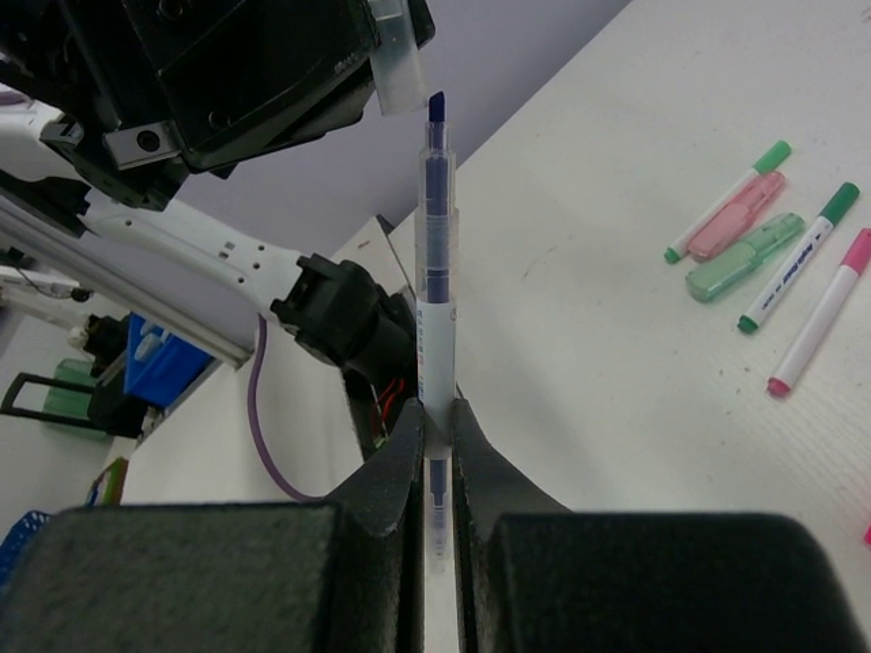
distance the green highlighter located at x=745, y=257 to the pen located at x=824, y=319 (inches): 3
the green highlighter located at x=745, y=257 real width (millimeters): 25
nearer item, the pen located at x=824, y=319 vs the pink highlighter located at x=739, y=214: pen
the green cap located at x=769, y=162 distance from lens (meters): 0.41
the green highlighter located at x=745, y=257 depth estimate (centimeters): 38
